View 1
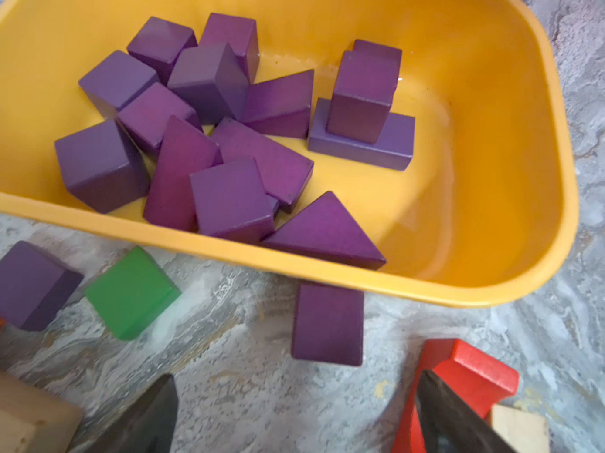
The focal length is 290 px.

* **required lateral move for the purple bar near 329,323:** right
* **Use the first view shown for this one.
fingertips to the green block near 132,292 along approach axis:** 46 mm
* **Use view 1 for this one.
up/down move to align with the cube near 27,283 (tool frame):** up 1 mm
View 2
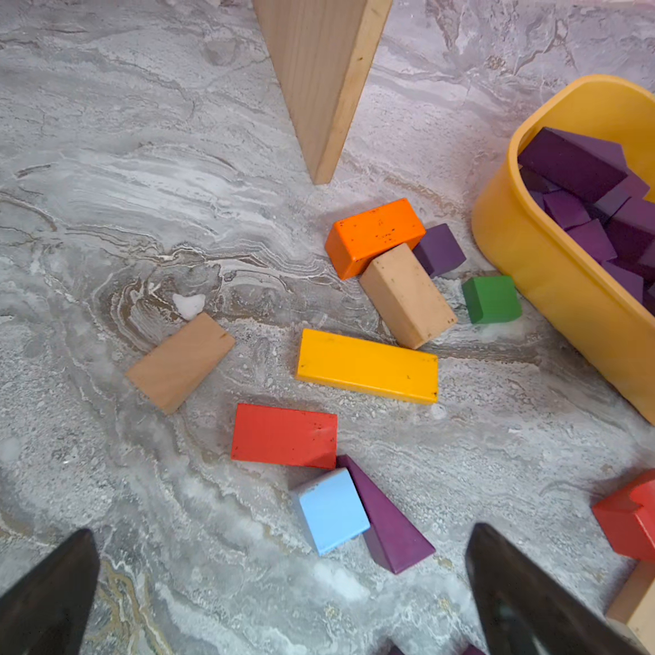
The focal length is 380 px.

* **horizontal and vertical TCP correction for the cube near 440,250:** right 113 mm / up 12 mm
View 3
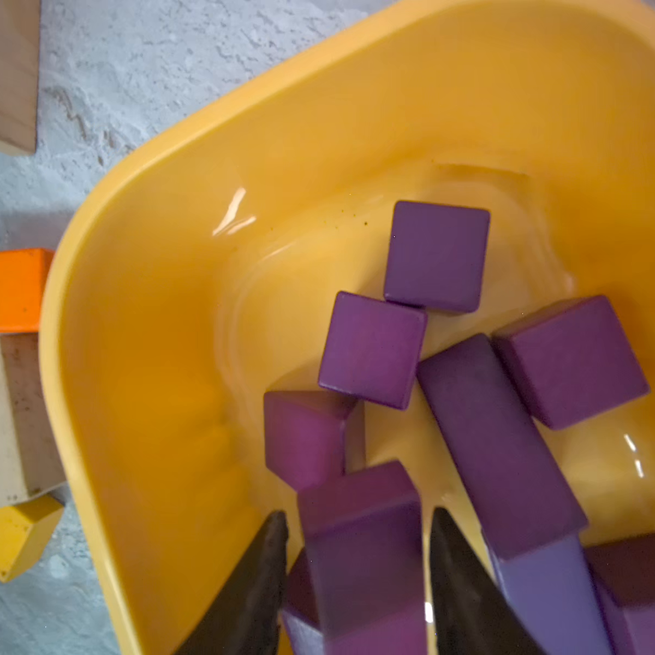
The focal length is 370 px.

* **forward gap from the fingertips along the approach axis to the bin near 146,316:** 42 mm
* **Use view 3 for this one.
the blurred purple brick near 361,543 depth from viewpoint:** 85 mm
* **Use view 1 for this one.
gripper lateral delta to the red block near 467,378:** right 70 mm
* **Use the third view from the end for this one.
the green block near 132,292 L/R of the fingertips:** left
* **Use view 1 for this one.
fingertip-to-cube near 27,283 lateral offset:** left 126 mm
